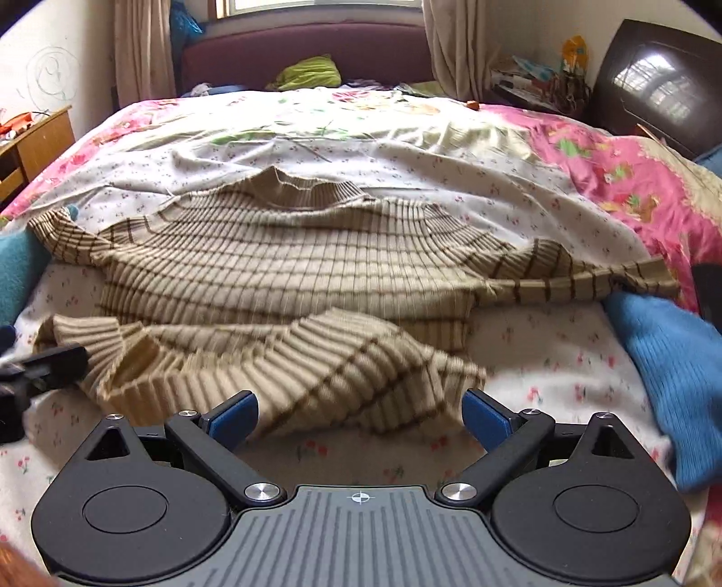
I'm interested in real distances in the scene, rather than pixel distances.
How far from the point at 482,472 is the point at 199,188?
525 millimetres

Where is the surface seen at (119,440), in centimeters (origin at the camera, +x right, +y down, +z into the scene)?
(-6.1, 3.2, 6.5)

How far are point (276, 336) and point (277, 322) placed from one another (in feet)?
0.100

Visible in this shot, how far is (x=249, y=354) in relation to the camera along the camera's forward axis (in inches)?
9.28

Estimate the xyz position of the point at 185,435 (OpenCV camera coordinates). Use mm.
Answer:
(-44, 30, 72)

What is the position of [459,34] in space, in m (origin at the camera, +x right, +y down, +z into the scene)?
(0.542, -1.544, 1.337)

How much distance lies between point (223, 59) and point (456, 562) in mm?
2452

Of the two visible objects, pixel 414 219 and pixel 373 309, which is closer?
pixel 373 309

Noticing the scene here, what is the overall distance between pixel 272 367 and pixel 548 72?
214.7cm

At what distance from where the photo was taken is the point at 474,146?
1.943 feet

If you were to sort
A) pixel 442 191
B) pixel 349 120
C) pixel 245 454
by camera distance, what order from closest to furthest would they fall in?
pixel 245 454 < pixel 442 191 < pixel 349 120

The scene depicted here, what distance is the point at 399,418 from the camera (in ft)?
0.650

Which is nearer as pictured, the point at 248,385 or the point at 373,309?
the point at 248,385

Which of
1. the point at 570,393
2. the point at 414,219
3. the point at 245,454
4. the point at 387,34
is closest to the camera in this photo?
the point at 245,454

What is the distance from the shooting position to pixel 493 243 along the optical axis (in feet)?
1.150

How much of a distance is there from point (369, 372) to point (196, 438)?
130 mm

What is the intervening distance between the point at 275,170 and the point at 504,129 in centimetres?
58.4

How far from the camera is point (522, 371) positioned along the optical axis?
256 millimetres

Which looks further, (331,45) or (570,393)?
(331,45)

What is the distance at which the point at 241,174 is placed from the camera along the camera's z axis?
45.1 cm

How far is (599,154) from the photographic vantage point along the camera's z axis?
1.938ft

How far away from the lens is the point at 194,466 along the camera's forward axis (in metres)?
0.066

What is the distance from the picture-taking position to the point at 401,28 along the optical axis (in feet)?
4.810
